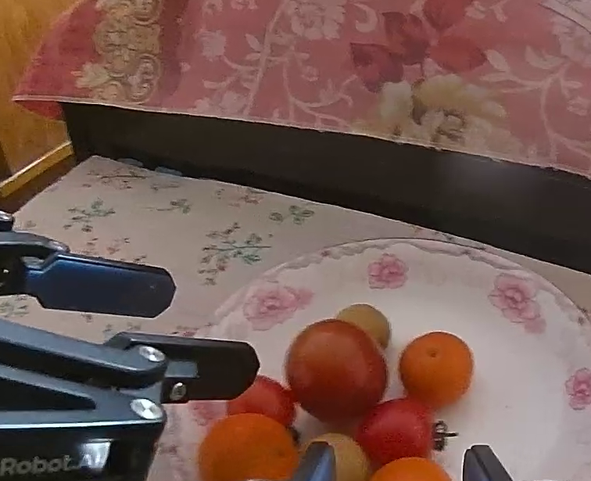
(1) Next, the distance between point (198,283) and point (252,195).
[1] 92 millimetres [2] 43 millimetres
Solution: 1
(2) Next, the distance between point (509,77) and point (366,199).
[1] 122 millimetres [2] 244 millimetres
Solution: 1
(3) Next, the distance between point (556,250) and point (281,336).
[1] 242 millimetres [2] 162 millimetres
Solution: 2
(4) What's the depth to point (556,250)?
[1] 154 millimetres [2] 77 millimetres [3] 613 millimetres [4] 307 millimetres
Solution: 4
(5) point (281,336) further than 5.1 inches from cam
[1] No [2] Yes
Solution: 2
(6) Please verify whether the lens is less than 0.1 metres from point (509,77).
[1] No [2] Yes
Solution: 1
